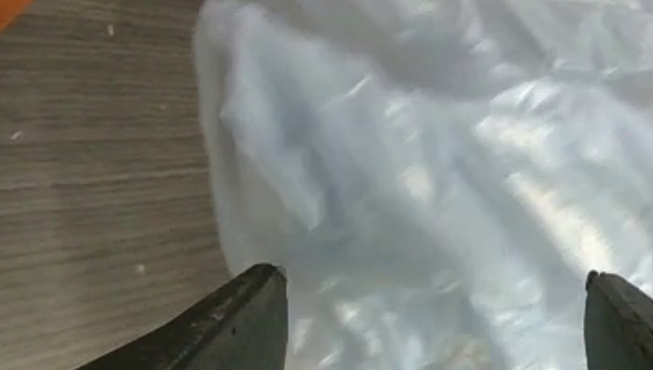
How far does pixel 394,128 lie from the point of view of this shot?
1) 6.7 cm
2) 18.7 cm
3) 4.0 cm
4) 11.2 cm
2

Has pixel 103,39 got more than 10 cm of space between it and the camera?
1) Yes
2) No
1

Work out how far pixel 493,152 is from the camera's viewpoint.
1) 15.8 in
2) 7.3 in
2

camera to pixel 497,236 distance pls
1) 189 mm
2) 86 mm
1

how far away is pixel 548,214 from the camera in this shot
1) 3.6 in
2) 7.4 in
2

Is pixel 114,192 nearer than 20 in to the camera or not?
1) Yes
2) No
1

